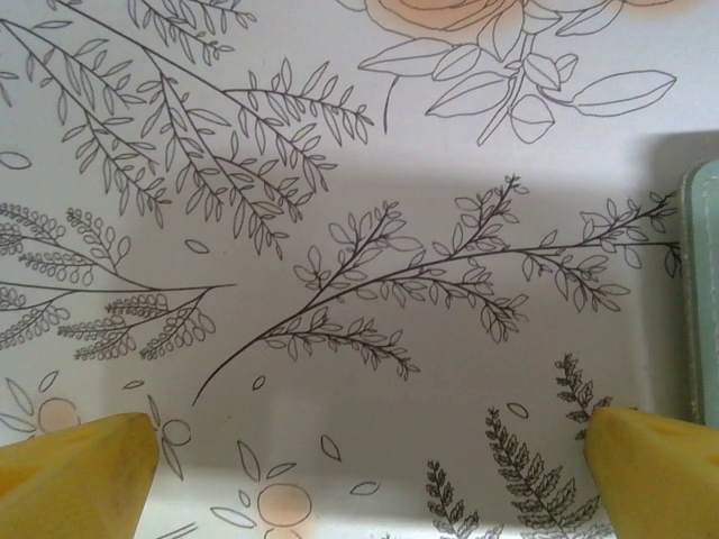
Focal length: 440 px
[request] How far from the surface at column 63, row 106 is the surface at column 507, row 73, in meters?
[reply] That's roughly 0.098 m.
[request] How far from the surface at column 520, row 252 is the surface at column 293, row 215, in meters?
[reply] That's roughly 0.050 m.
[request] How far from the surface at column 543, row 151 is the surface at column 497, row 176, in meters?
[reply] That's roughly 0.011 m.
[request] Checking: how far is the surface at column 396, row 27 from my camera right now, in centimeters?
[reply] I'd estimate 9.2 cm.
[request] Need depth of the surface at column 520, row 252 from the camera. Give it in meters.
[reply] 0.093 m from the camera.
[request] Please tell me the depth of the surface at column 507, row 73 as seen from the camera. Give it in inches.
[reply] Roughly 3.6 in.
